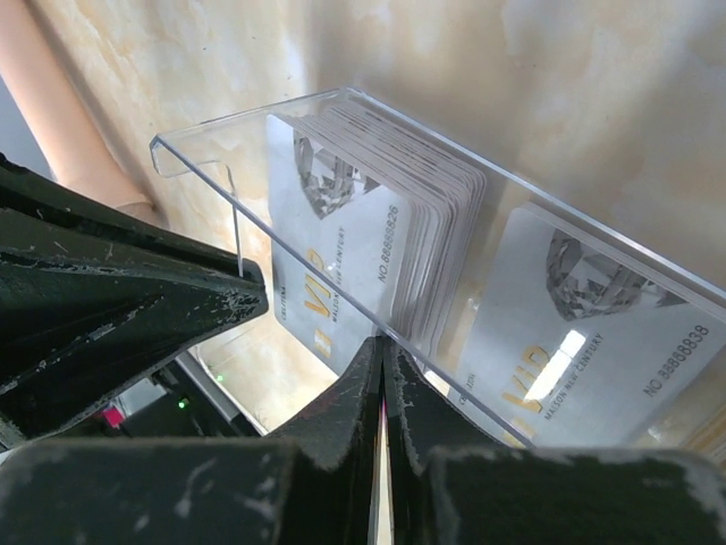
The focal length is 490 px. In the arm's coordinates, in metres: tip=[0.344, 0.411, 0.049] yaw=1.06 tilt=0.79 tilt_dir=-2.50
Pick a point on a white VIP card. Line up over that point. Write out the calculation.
White VIP card: at (596, 337)
Spot straight below the gripper: (432, 309)
Error right in the image ≈ 0.053 m
Error up in the image ≈ 0.020 m (measured parallel to the ground, though from here the point appears below the landing spot)
Image right, in the arm's axes = (cos(yaw), sin(yaw)) = (cos(1.06), sin(1.06)) = (0.489, 0.872)
Image up, in the arm's axes = (-sin(yaw), cos(yaw)) = (-0.872, 0.489)
Move = error right · image right + error up · image up = 0.053 · (0.489, 0.872) + 0.020 · (-0.872, 0.489) = (0.008, 0.056) m
Target = tip + move = (0.344, 0.411) + (0.008, 0.056) = (0.352, 0.467) m
Distance to move = √(0.008² + 0.056²) = 0.057 m
Already lined up (within 0.02 m)? 0.057 ≥ 0.02, so no
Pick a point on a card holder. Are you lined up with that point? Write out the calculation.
Card holder: at (491, 396)
Spot straight below the gripper: (432, 309)
Error right in the image ≈ 0.026 m
Error up in the image ≈ -0.021 m
Image right, in the arm's axes = (cos(yaw), sin(yaw)) = (cos(1.06), sin(1.06)) = (0.489, 0.872)
Image up, in the arm's axes = (-sin(yaw), cos(yaw)) = (-0.872, 0.489)
Move = error right · image right + error up · image up = 0.026 · (0.489, 0.872) + (-0.021) · (-0.872, 0.489) = (0.031, 0.012) m
Target = tip + move = (0.344, 0.411) + (0.031, 0.012) = (0.375, 0.423) m
Distance to move = √(0.031² + 0.012²) = 0.033 m
Lined up (within 0.02 m)? 0.033 ≥ 0.02, so no
